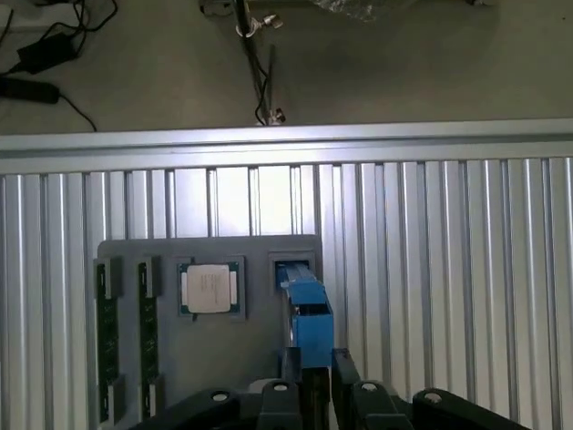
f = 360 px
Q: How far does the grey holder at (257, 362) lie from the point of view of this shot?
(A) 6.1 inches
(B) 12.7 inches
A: (B) 12.7 inches
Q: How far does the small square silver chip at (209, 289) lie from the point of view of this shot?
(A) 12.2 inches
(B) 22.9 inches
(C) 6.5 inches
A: (A) 12.2 inches
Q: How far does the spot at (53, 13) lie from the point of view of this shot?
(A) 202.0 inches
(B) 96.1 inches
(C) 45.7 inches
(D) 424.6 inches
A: (C) 45.7 inches
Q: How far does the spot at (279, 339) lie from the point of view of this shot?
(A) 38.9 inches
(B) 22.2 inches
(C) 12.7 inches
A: (C) 12.7 inches
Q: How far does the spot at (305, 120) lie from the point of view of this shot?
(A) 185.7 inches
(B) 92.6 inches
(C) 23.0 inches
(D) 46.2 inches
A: (D) 46.2 inches
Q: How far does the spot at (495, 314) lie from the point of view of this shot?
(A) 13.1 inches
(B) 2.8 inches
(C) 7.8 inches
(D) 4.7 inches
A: (A) 13.1 inches
